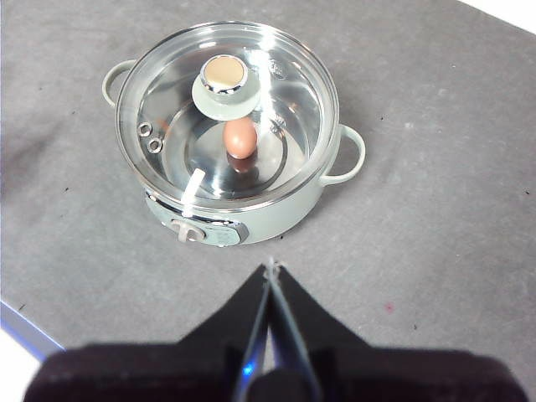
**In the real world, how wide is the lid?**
0.236 m

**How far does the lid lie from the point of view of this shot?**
0.457 m

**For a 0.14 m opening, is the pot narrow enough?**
no

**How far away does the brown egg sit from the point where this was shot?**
0.446 m

